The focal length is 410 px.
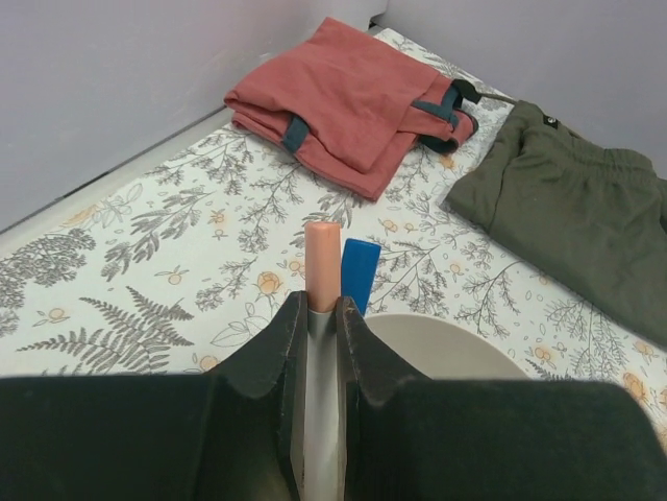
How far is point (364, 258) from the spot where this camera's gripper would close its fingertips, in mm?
32

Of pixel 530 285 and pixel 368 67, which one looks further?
pixel 368 67

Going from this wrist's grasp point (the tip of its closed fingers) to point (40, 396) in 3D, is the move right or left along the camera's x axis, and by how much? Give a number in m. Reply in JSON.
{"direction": "left", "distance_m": 0.022}

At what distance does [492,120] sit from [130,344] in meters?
0.478

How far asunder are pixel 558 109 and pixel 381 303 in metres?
0.463

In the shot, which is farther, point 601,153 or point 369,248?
point 601,153

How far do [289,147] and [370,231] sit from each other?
0.337ft

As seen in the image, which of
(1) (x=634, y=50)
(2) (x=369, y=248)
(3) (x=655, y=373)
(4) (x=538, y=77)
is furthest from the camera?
(4) (x=538, y=77)

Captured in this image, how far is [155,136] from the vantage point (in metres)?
0.374

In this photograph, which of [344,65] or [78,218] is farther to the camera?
[344,65]

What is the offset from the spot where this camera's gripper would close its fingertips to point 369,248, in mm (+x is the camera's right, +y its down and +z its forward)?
(20, -20, 20)

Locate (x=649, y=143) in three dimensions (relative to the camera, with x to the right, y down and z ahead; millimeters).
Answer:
(439, -150, 546)

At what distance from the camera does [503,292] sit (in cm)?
35.1

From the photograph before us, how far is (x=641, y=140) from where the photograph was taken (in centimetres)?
54.9

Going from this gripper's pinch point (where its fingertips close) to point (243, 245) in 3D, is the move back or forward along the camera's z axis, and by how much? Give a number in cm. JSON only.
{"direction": "forward", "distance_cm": 16.6}

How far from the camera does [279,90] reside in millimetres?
384

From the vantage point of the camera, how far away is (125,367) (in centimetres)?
24.5

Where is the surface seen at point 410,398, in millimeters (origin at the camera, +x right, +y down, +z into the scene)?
(8, 13, 38)

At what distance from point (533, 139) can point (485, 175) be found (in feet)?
0.273

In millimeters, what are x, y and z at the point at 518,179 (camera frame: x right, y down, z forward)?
(195, -76, 410)

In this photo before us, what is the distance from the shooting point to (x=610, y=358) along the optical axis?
33.7cm

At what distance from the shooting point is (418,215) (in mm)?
382

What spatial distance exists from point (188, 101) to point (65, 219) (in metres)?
0.162

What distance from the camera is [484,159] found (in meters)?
0.446

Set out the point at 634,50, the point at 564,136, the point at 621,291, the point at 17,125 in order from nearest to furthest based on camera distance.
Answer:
the point at 17,125
the point at 621,291
the point at 564,136
the point at 634,50

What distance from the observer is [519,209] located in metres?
0.383
